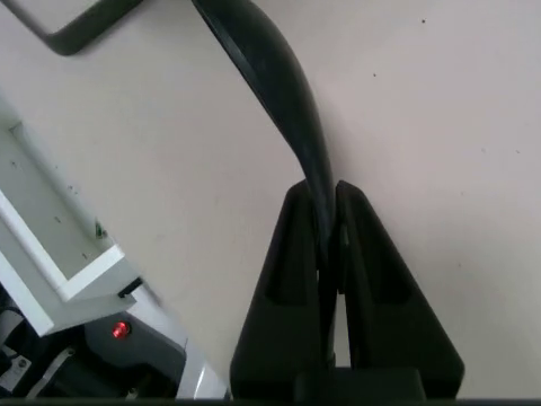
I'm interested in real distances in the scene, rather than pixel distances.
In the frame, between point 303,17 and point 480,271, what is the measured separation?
0.426ft

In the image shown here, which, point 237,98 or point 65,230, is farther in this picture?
point 65,230

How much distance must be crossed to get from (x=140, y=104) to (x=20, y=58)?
5.2cm

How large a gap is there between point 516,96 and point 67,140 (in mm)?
190

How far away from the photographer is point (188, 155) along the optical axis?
0.147 meters

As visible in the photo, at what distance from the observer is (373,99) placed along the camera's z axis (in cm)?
15.1

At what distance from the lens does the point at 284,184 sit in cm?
14.5

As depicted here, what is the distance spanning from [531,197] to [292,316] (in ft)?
0.419

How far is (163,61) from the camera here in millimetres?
154

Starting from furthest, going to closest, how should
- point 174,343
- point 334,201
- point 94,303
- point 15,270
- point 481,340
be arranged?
point 174,343, point 94,303, point 15,270, point 481,340, point 334,201

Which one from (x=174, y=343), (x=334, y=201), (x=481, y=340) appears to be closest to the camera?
(x=334, y=201)

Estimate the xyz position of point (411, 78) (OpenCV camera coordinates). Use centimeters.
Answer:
(6.1, -5.4, 15.3)

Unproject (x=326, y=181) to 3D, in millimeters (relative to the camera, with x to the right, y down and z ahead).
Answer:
(15, -6, 99)

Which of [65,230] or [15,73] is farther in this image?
[65,230]

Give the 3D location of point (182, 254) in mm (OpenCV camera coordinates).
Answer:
(-33, 20, 141)

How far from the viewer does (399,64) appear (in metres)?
0.154

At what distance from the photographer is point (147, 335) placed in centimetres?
67.4

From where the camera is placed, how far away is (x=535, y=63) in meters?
0.154

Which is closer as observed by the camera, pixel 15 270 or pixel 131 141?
pixel 131 141

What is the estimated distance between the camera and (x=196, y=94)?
0.498ft

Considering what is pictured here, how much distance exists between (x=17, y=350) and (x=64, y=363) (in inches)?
3.35

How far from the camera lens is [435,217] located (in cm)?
14.3

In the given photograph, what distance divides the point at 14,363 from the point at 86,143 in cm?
76.3
